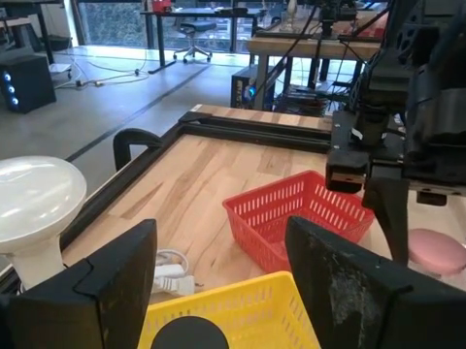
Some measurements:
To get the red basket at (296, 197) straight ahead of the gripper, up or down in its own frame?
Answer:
Down.
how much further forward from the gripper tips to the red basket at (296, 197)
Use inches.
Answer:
12.0 inches.
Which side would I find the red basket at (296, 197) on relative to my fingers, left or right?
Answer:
Right.
